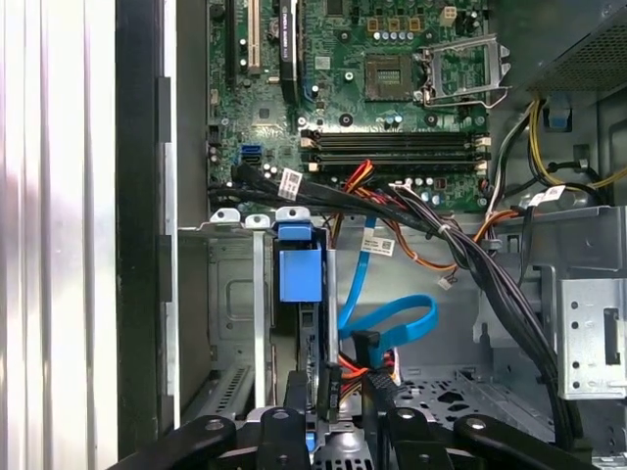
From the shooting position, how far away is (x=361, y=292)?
1.154 feet

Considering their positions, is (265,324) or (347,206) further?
(347,206)

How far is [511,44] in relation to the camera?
12.22 inches

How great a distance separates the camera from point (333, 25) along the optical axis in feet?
1.120

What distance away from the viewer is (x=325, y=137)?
1.088ft

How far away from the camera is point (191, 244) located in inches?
11.65

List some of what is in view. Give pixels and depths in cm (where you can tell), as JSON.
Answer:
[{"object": "blue flat cable", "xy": [408, 331]}, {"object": "black connector", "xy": [328, 385]}, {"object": "disk", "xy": [299, 270], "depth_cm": 19.6}]

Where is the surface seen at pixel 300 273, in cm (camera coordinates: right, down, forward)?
(-0.5, 1.7, 19.6)

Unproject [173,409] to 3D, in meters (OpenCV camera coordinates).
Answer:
(-0.066, 0.082, 0.185)

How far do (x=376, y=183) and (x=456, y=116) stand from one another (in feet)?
0.353

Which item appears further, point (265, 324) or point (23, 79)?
point (23, 79)

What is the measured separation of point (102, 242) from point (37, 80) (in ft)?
0.523

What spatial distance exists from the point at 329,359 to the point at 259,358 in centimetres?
3.7

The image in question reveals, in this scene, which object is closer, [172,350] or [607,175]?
[172,350]

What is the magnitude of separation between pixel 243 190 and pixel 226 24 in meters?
0.162

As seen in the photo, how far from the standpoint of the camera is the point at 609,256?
205 millimetres

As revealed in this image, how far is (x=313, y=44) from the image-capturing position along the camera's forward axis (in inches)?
13.44

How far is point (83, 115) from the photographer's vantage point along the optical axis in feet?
1.156
